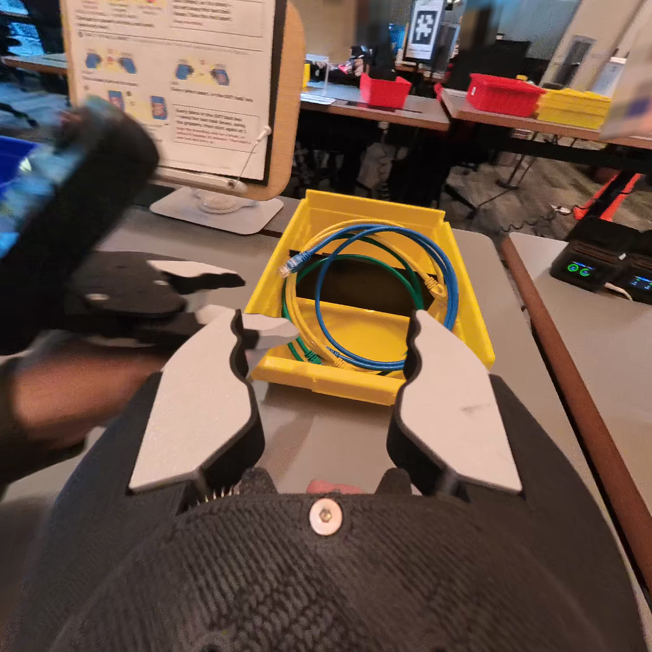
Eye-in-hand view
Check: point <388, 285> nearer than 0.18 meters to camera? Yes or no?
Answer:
No.
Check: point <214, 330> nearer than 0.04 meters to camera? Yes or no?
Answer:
No.
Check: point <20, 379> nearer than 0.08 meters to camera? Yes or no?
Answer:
No.
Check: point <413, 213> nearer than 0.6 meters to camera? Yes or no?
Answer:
Yes.
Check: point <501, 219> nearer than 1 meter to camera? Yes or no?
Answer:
No.
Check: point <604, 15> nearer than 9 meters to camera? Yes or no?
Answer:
Yes.
